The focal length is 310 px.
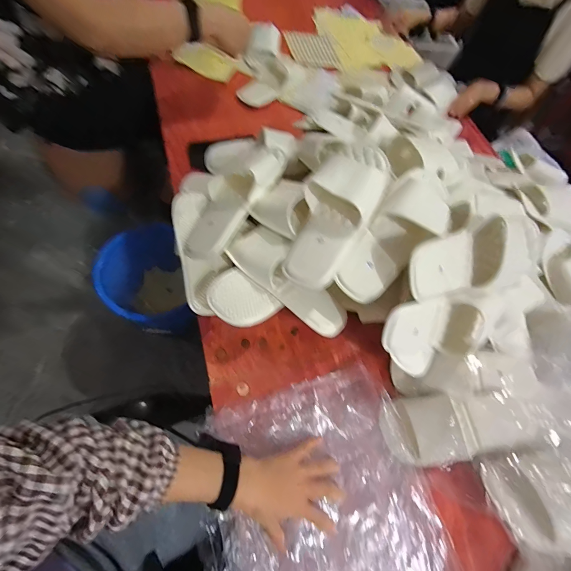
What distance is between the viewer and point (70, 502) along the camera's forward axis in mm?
255

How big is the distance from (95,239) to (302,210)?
961 mm

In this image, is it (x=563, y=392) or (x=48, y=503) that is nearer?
(x=48, y=503)

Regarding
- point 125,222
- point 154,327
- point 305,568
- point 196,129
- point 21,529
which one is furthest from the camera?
point 125,222

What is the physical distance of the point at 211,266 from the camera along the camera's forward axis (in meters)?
0.526

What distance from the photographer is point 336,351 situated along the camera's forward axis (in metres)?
0.552

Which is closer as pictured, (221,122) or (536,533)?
(536,533)

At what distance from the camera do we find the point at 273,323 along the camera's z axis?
0.552m

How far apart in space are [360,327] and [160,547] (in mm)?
443

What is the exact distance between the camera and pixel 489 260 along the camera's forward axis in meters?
0.479

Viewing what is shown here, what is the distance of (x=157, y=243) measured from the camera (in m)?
0.964

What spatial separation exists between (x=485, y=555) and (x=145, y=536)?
482 mm

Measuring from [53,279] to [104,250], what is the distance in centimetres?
44.0

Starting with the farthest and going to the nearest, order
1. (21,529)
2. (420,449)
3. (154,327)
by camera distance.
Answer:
(154,327), (420,449), (21,529)

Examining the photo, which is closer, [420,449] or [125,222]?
[420,449]

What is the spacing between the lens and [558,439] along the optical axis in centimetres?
44.0

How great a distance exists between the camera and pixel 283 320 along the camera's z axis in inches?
22.00

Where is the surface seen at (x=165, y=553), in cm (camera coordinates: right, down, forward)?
(-16.8, 37.5, 43.2)

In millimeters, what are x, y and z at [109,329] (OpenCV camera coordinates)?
(-566, 142, 990)

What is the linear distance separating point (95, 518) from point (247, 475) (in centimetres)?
16.1

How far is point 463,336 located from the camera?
49.4cm

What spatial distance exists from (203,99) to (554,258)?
2.887 ft

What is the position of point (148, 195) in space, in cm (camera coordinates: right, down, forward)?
(-51.0, -33.4, 114.5)
